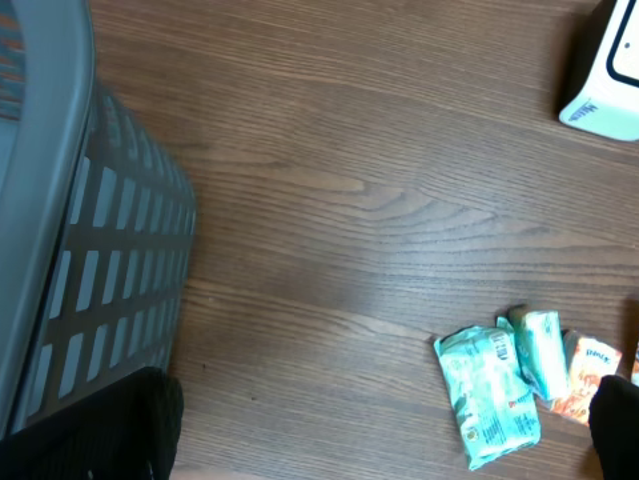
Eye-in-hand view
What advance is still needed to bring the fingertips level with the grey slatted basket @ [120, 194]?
119 millimeters

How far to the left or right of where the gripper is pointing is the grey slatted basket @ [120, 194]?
left: 122 millimeters

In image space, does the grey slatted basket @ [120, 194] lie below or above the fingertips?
above

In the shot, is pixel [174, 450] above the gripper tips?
no

